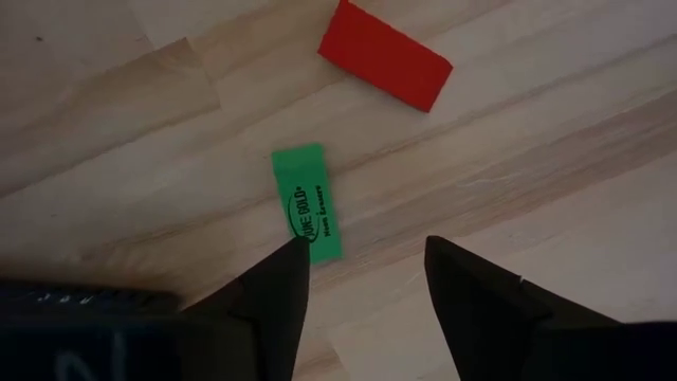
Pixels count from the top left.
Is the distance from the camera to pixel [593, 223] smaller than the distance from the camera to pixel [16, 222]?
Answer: No
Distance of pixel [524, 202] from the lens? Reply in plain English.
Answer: Estimated at 15.7 cm.
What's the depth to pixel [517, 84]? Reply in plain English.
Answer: About 13.9 cm.
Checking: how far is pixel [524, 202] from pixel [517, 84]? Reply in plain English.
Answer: I'd say 5.3 cm.
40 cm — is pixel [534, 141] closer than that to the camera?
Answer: Yes
